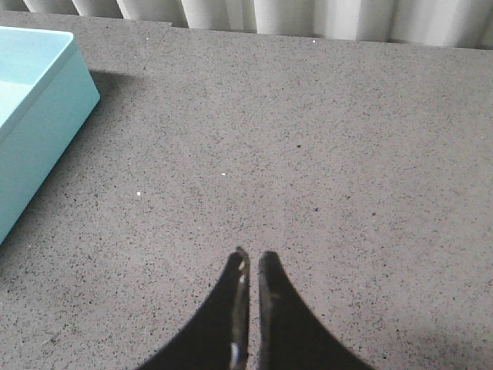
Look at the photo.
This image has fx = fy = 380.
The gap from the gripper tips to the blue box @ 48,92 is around 42.8 centimeters.
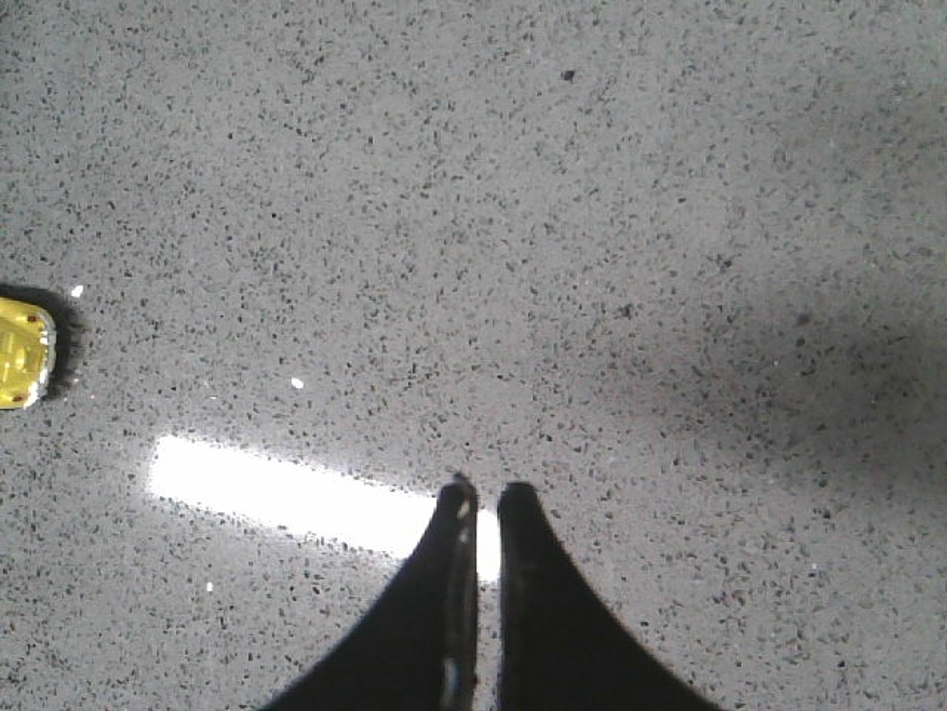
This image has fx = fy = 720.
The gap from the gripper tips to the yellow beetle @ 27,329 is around 25.1 centimeters.
